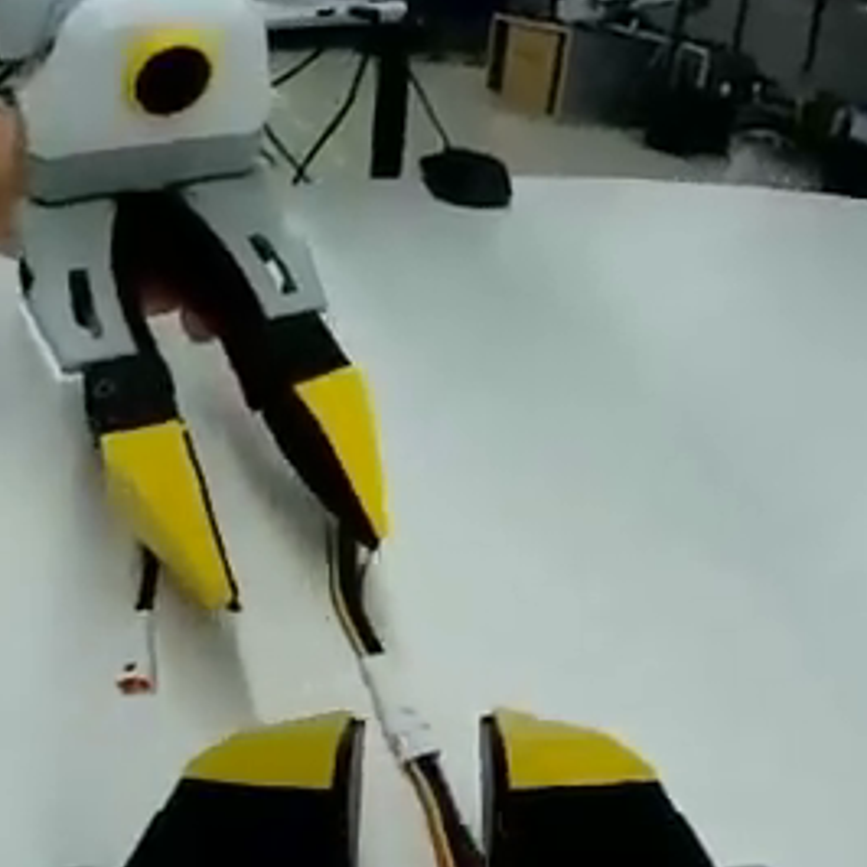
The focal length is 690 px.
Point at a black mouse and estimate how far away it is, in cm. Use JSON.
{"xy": [464, 177], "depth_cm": 52.6}
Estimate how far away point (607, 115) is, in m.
4.323
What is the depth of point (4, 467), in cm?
24.7
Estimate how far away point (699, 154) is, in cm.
396.2
